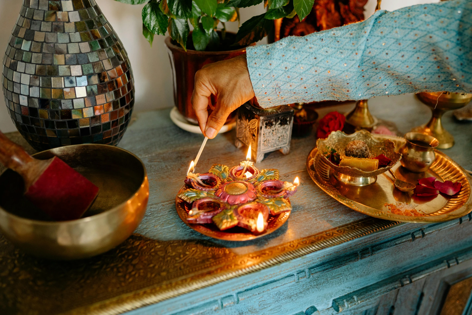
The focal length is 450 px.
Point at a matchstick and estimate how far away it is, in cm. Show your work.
Location: (200, 152)
Endpoints: (193, 169), (206, 137)
Size in the image = sqrt((206 - 193)^2 + (169 - 137)^2) = 35 px
Physical size ≈ 6.2 cm
Distance = focal length * physical size / size in the image = 450 * 6.2 / 35 = 79.7 cm
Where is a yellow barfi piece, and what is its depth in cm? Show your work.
Location: (360, 163)
Endpoints: (339, 162), (378, 165)
Size in the image = sqrt((378 - 339)^2 + (165 - 162)^2) = 39 px
Physical size ≈ 6.8 cm
Distance = focal length * physical size / size in the image = 450 * 6.8 / 39 = 78.5 cm
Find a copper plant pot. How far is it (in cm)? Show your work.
Location: (189, 72)
Endpoints: (175, 106), (227, 32)
Size in the image = sqrt((227 - 175)^2 + (106 - 32)^2) = 90 px
Physical size ≈ 17.8 cm
Distance = focal length * physical size / size in the image = 450 * 17.8 / 90 = 89.0 cm
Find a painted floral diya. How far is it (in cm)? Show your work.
Location: (235, 201)
Endpoints: (175, 202), (288, 199)
Size in the image = sqrt((288 - 175)^2 + (202 - 199)^2) = 113 px
Physical size ≈ 17.5 cm
Distance = focal length * physical size / size in the image = 450 * 17.5 / 113 = 69.7 cm
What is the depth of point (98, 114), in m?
0.75
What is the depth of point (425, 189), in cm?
77.3
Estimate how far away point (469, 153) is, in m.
0.92
